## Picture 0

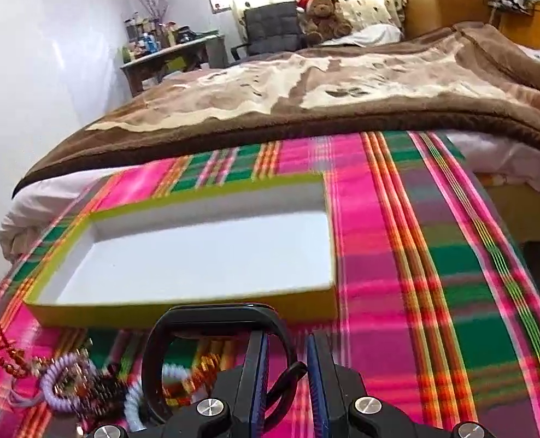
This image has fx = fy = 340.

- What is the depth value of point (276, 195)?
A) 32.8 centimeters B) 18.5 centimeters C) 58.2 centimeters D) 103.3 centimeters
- A
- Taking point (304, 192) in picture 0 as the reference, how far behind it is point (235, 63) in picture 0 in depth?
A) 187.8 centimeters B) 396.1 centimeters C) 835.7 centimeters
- A
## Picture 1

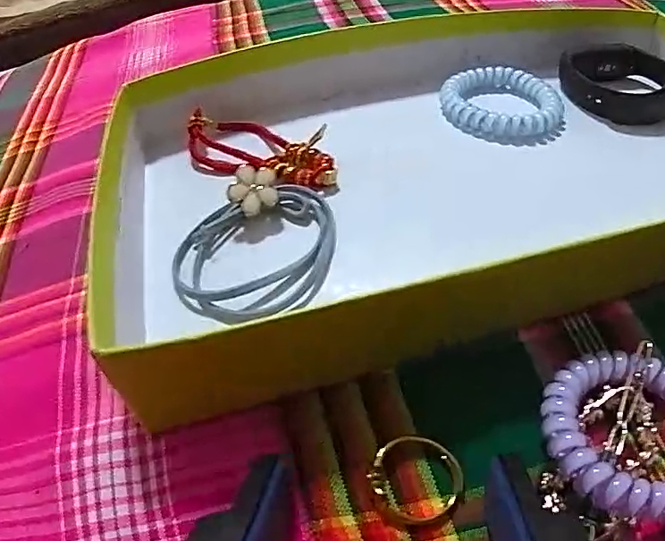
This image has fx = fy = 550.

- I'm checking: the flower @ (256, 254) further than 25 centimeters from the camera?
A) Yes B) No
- B
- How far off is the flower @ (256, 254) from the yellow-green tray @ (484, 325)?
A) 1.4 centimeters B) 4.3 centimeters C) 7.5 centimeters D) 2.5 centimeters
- C
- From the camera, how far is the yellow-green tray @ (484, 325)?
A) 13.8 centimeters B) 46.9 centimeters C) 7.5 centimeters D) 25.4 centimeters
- A
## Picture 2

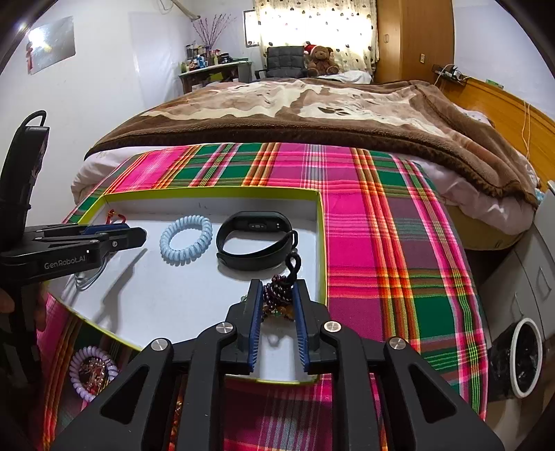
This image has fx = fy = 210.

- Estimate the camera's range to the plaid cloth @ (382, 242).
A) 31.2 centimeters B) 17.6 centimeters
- B
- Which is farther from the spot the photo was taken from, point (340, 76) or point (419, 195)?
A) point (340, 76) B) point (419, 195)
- A
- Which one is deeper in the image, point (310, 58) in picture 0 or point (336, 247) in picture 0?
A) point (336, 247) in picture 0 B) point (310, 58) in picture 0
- B
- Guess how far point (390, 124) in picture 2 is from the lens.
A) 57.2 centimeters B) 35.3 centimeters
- A
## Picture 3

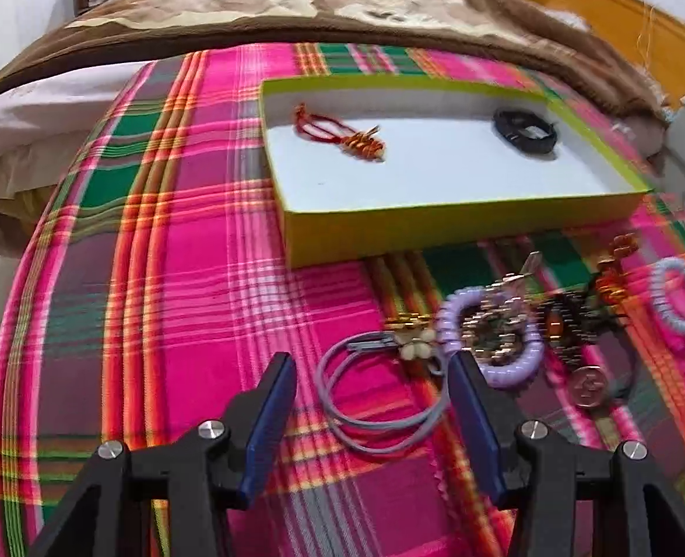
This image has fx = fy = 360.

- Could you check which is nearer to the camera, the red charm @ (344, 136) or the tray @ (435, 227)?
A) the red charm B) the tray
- B
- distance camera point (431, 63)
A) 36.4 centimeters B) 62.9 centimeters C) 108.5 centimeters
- A
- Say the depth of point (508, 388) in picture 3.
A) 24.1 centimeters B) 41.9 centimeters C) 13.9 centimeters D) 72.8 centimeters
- C
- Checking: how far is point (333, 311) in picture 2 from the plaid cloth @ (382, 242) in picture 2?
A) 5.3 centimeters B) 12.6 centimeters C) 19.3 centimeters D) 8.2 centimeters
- D
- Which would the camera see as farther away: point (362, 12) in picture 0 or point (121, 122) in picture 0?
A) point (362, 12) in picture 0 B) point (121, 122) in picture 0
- A
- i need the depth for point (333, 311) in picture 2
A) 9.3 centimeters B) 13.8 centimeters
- B
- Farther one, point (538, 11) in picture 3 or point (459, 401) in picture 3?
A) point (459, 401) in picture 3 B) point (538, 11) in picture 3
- B
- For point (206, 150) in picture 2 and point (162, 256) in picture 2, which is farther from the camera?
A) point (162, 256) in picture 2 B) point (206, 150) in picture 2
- B
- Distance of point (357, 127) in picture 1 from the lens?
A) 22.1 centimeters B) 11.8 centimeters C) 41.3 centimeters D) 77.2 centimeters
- A
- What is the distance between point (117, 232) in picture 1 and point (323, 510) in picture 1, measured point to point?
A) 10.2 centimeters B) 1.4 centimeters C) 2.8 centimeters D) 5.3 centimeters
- A
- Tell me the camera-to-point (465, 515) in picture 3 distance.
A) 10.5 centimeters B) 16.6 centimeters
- A
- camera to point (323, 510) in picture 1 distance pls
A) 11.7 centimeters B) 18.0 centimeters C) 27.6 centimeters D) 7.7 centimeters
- A
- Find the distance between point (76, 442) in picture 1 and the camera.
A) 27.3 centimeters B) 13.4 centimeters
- B
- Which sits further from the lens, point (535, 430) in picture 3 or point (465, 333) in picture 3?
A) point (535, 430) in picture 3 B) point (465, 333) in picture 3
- B
